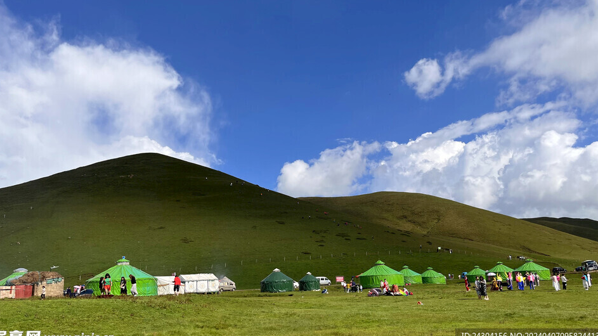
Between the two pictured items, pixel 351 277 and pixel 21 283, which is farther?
pixel 351 277

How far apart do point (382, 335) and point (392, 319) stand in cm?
507

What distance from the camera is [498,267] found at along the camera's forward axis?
206ft

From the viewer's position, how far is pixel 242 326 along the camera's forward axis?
21697mm

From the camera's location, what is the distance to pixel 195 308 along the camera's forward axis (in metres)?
26.1

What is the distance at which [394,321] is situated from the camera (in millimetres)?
21215

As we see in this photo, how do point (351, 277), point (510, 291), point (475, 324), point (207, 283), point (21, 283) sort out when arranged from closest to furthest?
point (475, 324)
point (510, 291)
point (21, 283)
point (207, 283)
point (351, 277)

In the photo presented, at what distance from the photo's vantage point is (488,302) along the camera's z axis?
28.1 m

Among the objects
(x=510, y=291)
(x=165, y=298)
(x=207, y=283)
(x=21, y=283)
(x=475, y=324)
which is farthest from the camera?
(x=207, y=283)

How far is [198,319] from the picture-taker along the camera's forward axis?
23.0m

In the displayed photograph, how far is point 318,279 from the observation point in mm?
66945

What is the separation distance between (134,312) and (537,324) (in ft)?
64.8

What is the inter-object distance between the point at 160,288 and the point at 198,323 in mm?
37047

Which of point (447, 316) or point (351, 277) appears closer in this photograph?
point (447, 316)

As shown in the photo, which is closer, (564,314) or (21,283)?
(564,314)

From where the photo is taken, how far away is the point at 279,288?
61345 millimetres

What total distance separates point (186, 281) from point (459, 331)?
49212 mm

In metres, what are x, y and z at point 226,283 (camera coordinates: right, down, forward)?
(-11.90, 19.01, 70.03)

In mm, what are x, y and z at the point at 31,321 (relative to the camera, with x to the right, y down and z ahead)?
(-12748, 7312, 20376)

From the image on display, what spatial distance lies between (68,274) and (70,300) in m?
56.8

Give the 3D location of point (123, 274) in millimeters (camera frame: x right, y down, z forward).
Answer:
(-18011, 10926, 43769)

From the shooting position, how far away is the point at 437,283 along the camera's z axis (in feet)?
211

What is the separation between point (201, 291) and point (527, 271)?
153ft
